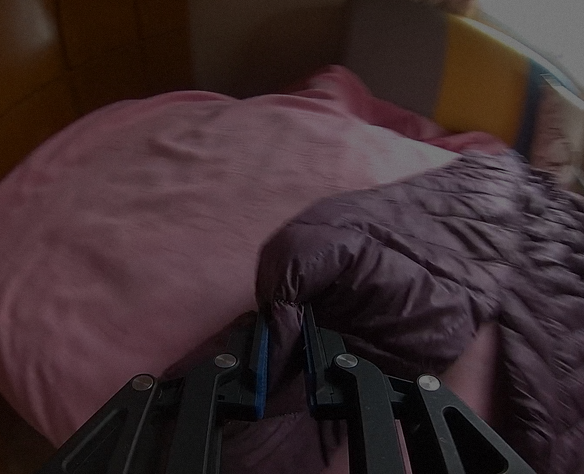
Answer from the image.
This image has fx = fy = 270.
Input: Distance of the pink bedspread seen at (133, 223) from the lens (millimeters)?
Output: 269 millimetres
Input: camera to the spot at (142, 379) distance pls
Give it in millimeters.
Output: 60 millimetres
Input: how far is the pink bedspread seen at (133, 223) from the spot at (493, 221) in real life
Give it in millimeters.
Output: 389 millimetres
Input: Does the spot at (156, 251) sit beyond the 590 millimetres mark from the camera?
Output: nope
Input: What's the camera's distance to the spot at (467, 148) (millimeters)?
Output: 785 millimetres
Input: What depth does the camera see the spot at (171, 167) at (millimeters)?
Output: 343 millimetres
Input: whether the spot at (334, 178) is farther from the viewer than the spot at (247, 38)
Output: nope
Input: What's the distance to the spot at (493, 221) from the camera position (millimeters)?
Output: 217 millimetres
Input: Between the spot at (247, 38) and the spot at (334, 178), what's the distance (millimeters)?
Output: 1210 millimetres
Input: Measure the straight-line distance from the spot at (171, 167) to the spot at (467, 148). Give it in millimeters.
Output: 943 millimetres
